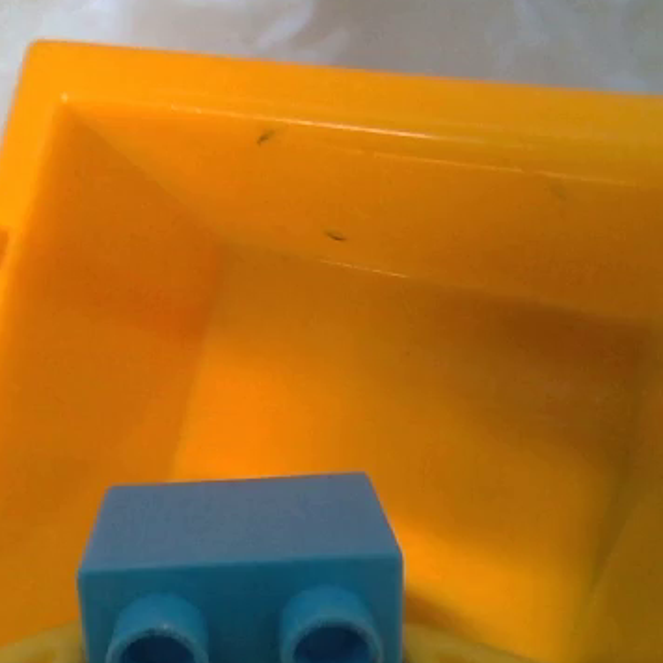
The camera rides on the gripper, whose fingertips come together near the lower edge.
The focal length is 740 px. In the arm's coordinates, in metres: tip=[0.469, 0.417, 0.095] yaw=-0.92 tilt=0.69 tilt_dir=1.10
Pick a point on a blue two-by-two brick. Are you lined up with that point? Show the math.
Blue two-by-two brick: at (237, 563)
Going straight down, the gripper lands at: (251, 659)
Gap right in the image ~ 0.007 m
Gap up in the image ~ 0.014 m
Image right, in the arm's axes = (cos(yaw), sin(yaw)) = (cos(-0.92), sin(-0.92)) = (0.606, -0.796)
Image up, in the arm's axes = (-sin(yaw), cos(yaw)) = (0.796, 0.606)
Move = gap right * image right + gap up * image up = 0.007 * (0.606, -0.796) + 0.014 * (0.796, 0.606) = (0.015, 0.003) m
New position = tip + move = (0.469, 0.417) + (0.015, 0.003) = (0.484, 0.420) m
Distance to move = sqrt(0.015**2 + 0.003**2) = 0.015 m
Lined up (within 0.02 m)? 0.015 < 0.02, so yes
